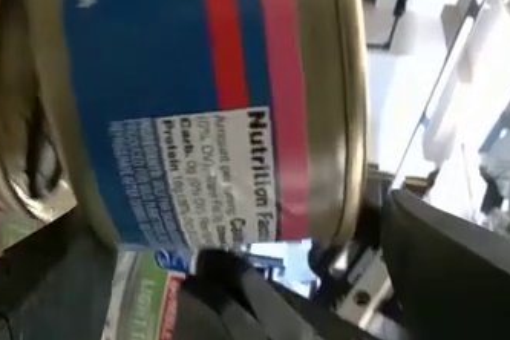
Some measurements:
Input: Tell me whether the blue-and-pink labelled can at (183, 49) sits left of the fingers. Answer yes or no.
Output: Yes.
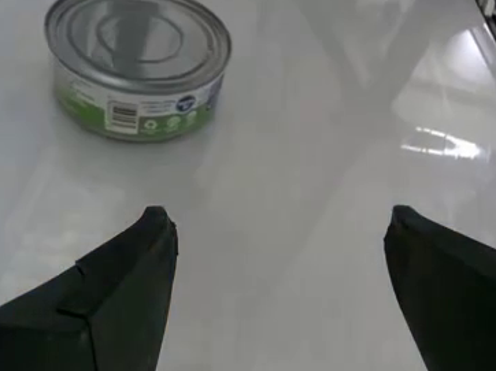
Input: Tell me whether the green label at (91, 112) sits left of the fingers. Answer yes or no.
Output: Yes.
